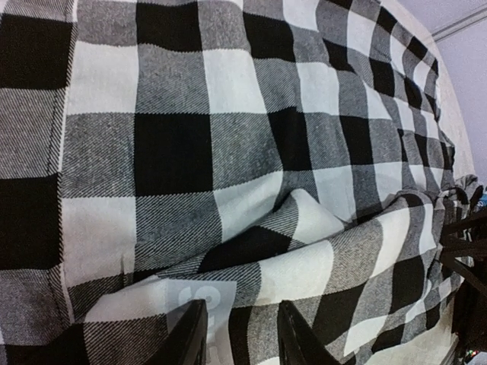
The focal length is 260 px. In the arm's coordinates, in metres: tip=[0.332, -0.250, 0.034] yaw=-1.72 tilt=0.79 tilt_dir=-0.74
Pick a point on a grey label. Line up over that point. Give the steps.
Grey label: at (199, 291)
Going straight down, the gripper lands at: (235, 308)
Error right in the picture: about -0.014 m
Error up in the picture: about 0.009 m
Picture right, in the arm's axes = (cos(yaw), sin(yaw)) = (cos(-1.72), sin(-1.72)) = (-0.149, -0.989)
Picture up, in the arm's axes = (-sin(yaw), cos(yaw)) = (0.989, -0.149)
Move = error right * picture right + error up * picture up = -0.014 * (-0.149, -0.989) + 0.009 * (0.989, -0.149) = (0.011, 0.013) m
Target = tip + move = (0.332, -0.250) + (0.011, 0.013) = (0.343, -0.237) m
Distance to move = sqrt(0.011^2 + 0.013^2) = 0.017 m
Lined up before the move (within 0.02 m)? 0.017 < 0.02, so yes
